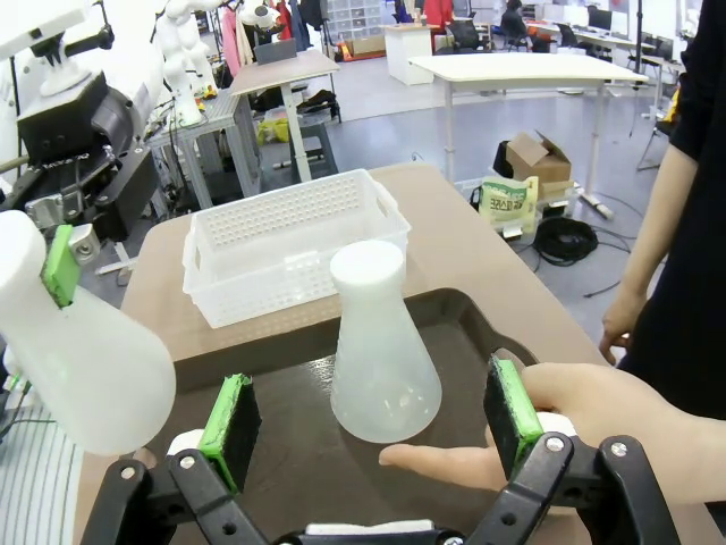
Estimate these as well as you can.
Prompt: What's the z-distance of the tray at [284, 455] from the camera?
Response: 13.9 in

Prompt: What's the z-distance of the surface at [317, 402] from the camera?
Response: 15.6 in

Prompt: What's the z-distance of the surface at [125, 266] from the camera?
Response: 88.7 in

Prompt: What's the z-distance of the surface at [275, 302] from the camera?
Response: 20.0 in

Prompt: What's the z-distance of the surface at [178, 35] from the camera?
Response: 69.3 in

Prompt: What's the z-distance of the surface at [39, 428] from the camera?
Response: 21.8 in

